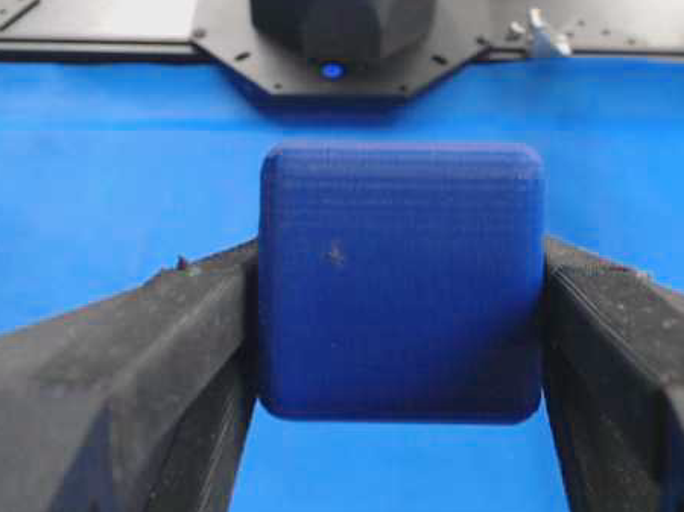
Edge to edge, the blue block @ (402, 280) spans 42 millimeters.
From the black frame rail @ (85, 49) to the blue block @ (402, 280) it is 540 millimeters.
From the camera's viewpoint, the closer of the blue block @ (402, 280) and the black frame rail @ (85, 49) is the blue block.
